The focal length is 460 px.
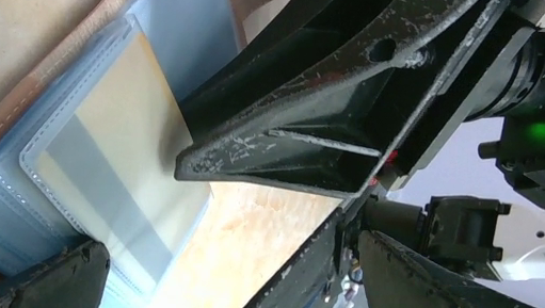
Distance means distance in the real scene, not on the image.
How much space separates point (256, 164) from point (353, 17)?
6.5 centimetres

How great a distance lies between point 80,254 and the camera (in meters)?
0.126

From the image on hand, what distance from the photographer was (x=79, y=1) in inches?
5.21

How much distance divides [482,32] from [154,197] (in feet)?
0.409

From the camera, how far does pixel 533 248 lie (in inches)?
17.17

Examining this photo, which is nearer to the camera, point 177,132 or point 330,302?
point 177,132

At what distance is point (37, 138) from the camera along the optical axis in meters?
0.116

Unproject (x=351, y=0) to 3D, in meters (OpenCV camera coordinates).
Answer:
(0.028, -0.055, 0.174)

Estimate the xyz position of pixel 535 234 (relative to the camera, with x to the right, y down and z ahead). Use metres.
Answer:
(0.240, 0.075, 0.441)

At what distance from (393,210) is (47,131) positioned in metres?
0.452

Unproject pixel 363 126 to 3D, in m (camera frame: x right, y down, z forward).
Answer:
(0.035, -0.011, 0.187)

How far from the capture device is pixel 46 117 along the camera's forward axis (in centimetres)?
11.9

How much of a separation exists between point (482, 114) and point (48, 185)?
0.635 feet

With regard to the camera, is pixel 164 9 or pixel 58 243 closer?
pixel 58 243

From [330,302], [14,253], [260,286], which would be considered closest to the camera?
[14,253]

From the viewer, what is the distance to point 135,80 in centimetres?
14.8

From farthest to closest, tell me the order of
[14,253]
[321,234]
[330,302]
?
[330,302], [321,234], [14,253]

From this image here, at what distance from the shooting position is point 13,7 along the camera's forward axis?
0.371 ft

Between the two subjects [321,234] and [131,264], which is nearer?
[131,264]

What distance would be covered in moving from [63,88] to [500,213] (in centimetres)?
44.8

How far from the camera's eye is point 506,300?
96 millimetres

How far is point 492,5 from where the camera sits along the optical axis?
0.152 meters
